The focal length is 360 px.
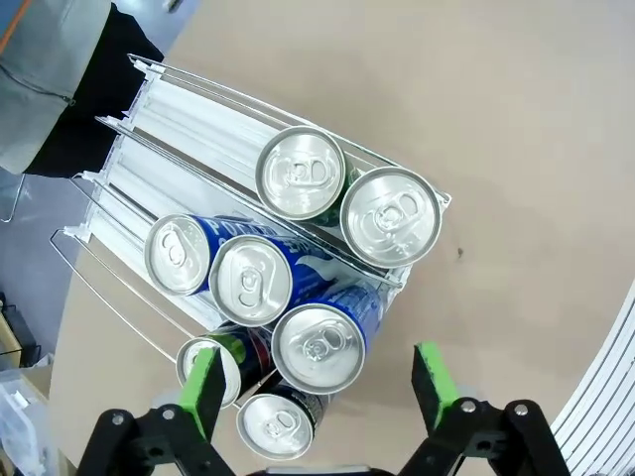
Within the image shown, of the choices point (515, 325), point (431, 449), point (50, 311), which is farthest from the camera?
point (50, 311)

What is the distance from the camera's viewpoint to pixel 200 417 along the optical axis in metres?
0.101

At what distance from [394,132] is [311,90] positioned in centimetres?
9.4

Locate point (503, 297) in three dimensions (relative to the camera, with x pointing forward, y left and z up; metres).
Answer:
(0.293, -0.168, -0.052)

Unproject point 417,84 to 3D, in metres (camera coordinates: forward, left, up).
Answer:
(0.311, -0.094, 0.149)

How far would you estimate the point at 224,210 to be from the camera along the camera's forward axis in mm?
349

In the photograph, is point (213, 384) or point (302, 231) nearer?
point (213, 384)

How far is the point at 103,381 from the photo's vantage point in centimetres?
40.4

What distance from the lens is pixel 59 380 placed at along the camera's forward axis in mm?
433

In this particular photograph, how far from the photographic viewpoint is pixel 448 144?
0.305m

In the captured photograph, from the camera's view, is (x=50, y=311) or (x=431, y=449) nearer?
(x=431, y=449)

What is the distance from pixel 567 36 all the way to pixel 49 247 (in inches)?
88.53

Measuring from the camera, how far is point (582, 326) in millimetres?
271

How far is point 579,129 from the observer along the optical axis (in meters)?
0.272

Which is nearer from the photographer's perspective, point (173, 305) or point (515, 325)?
point (515, 325)

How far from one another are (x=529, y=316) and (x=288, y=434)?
0.771 feet

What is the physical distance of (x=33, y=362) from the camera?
5.189 feet

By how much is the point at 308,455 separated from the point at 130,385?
0.243 metres

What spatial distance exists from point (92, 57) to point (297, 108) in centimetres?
36.2

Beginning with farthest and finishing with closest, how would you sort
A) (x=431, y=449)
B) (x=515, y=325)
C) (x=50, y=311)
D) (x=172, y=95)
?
(x=50, y=311), (x=172, y=95), (x=515, y=325), (x=431, y=449)

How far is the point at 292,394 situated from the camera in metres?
0.213

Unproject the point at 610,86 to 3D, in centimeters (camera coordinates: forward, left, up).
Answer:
(26.0, -30.9, 16.3)

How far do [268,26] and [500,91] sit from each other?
0.257 metres
